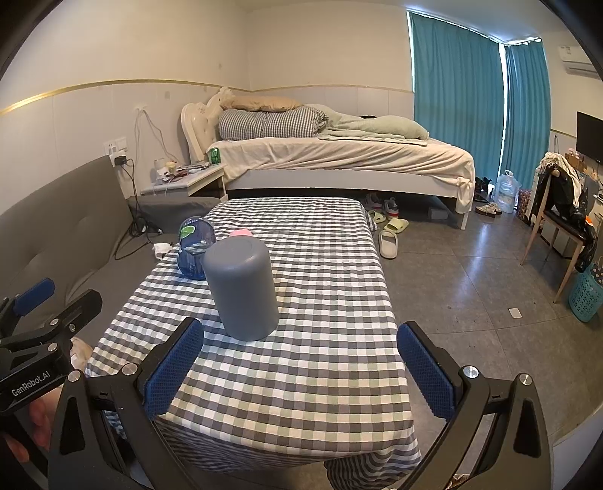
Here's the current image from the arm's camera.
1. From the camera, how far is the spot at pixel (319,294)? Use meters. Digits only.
0.311
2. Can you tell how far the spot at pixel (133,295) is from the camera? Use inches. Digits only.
12.2
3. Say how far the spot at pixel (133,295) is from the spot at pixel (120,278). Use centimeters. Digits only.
54.1
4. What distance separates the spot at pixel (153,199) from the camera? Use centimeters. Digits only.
93.8
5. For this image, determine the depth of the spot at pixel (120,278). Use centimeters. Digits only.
67.4
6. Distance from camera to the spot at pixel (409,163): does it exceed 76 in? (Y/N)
N
